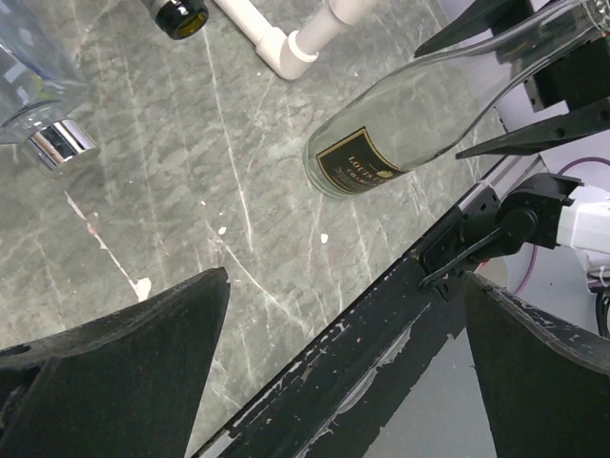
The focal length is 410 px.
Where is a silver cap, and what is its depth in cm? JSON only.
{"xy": [60, 142], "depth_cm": 23.5}
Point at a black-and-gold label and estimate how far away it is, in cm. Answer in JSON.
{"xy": [355, 167], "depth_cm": 36.6}
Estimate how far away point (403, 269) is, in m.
0.486
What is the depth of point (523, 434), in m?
0.095
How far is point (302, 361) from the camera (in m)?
0.385
